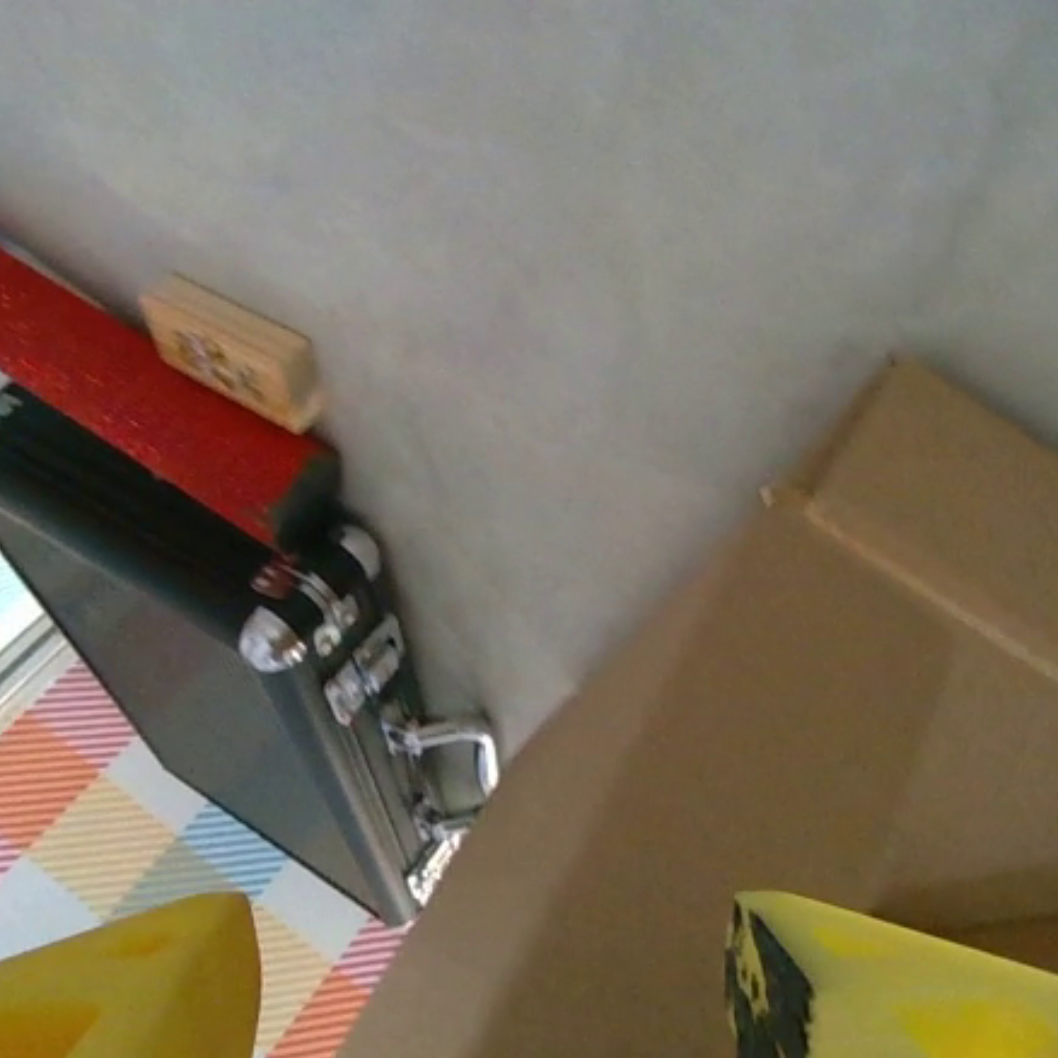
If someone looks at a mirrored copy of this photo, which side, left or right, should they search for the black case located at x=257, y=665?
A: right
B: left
A
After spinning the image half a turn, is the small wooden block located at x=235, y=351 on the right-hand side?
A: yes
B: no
A
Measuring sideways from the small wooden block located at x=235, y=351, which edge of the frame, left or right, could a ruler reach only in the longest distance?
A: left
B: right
B
